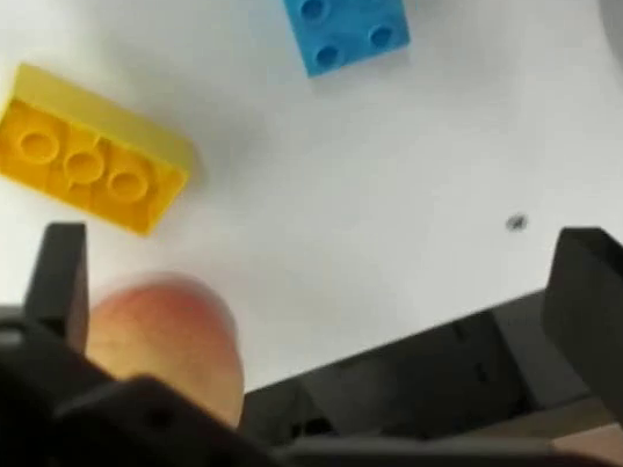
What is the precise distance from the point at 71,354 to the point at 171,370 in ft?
0.667

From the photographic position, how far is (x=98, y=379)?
0.335 feet

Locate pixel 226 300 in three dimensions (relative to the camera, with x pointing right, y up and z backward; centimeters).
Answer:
(-3.5, -2.8, -34.8)

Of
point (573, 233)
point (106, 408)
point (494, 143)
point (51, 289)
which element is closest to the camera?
point (106, 408)

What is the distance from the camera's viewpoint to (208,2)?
26.9 centimetres

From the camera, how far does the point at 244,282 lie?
1.125 feet

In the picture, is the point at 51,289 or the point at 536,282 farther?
the point at 536,282

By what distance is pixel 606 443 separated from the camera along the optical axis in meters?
0.607

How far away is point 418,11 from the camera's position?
280 mm

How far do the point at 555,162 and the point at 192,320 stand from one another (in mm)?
144

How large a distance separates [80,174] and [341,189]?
0.097 m

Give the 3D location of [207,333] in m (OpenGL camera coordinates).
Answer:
(-0.040, -0.039, -0.327)

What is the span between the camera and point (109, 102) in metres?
0.283

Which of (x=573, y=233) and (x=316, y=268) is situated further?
(x=316, y=268)

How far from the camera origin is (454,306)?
1.192 ft

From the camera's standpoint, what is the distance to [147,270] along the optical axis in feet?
1.094

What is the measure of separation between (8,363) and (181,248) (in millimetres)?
226

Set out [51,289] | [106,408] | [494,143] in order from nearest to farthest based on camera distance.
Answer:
[106,408], [51,289], [494,143]

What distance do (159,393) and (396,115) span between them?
0.726 ft

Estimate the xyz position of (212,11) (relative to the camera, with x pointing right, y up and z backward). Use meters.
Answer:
(-0.032, 0.072, -0.270)

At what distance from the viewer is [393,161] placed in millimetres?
315

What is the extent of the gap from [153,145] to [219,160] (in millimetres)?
30

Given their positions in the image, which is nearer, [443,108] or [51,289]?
[51,289]
